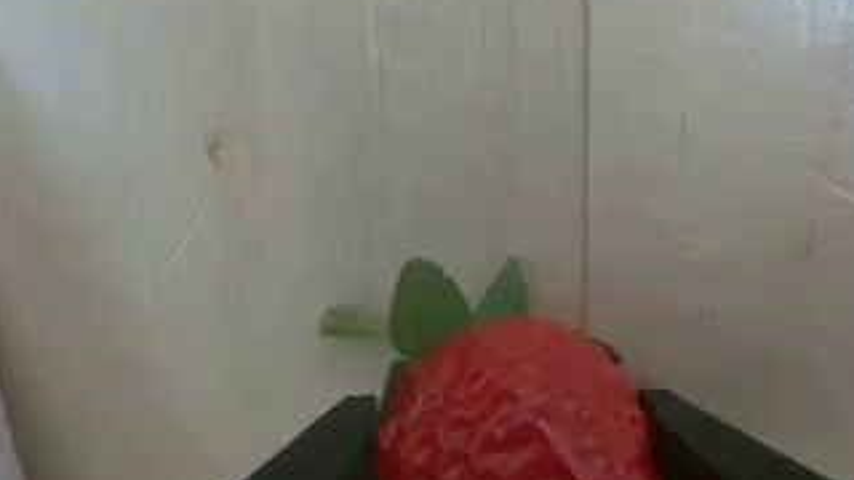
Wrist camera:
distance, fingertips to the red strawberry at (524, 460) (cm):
2.1
